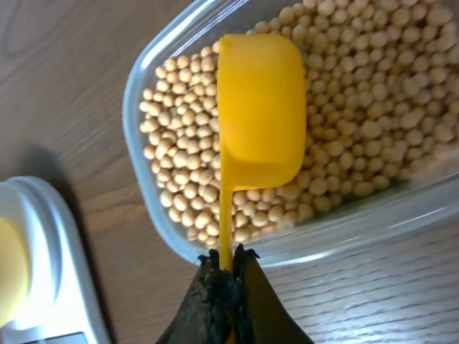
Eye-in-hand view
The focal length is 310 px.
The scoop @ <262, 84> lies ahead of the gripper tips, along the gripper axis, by 3.7 cm.
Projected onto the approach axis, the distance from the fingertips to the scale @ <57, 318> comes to 12.4 cm.
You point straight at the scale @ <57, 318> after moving 14.7 cm to the left and 16.6 cm down.
